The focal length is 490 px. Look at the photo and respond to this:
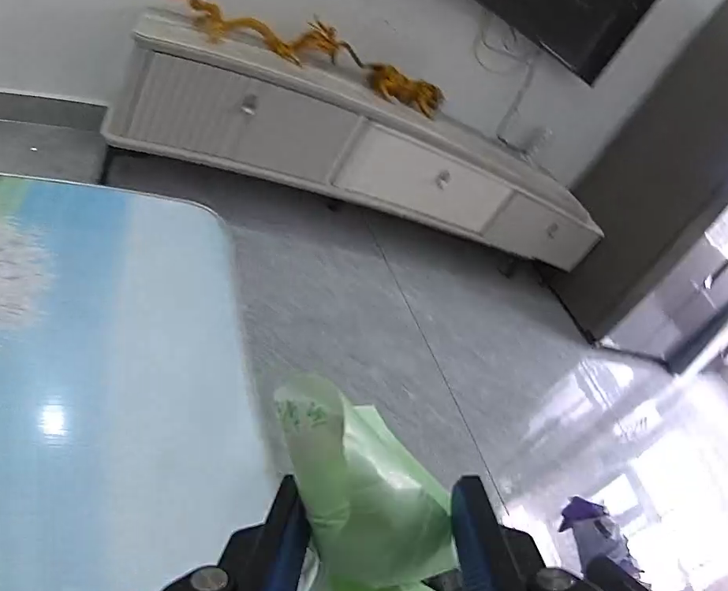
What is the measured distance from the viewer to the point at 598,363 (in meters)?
1.822

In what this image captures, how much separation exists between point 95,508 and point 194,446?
67 millimetres

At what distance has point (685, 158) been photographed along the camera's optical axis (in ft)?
5.210

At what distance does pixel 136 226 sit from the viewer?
0.343 metres

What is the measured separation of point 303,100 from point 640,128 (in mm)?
1506

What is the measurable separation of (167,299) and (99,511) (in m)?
0.155

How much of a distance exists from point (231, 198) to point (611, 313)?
1.512 meters

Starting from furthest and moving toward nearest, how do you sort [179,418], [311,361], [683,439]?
1. [683,439]
2. [311,361]
3. [179,418]

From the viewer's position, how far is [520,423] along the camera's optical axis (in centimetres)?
123.1

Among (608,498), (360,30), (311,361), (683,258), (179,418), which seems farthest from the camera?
(683,258)

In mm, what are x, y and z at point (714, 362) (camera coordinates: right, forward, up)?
(2574, 2853, -401)

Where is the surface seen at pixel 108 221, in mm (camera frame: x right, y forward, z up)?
(-194, 331, 61)

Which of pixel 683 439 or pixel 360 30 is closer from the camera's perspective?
pixel 360 30

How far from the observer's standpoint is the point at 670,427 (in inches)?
71.57

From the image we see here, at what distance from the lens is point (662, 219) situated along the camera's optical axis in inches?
65.20

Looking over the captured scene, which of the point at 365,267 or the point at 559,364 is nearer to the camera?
the point at 365,267

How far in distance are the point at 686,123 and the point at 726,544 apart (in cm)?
176.2

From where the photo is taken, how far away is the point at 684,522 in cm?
131.6

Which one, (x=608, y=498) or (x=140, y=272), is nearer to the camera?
(x=140, y=272)

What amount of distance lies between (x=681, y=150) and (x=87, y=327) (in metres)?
2.076

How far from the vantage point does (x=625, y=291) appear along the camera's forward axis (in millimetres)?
1767

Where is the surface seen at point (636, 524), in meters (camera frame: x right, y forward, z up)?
(0.821, 1.165, -0.664)

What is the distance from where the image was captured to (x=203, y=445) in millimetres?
243
